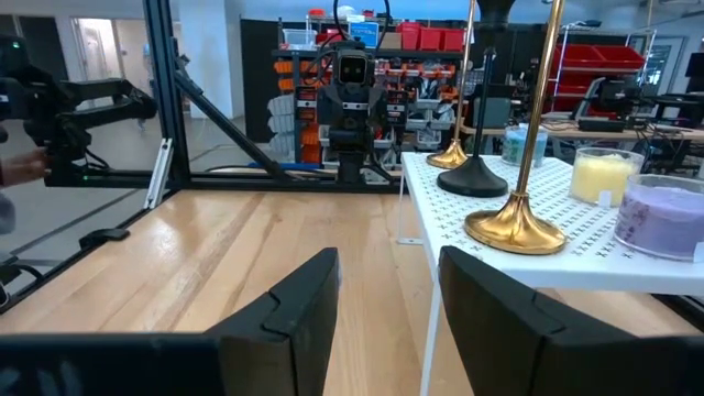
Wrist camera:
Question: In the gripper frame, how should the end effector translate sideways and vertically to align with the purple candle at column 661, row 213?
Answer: 18.0 cm to the right, 2.9 cm down.

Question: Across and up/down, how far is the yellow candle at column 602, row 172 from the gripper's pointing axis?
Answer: 20.6 cm to the right, 3.0 cm down.

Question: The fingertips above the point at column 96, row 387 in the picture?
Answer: Yes.

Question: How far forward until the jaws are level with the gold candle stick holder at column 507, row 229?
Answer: Approximately 12.1 cm.

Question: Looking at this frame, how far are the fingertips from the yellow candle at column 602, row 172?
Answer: Approximately 29.1 cm.

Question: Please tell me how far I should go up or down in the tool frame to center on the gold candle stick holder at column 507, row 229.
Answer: 4.6 cm down.

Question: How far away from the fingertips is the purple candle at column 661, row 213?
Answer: Approximately 21.1 cm.

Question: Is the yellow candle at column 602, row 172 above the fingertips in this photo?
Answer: Yes.

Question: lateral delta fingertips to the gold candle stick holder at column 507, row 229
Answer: 9.2 cm to the right.

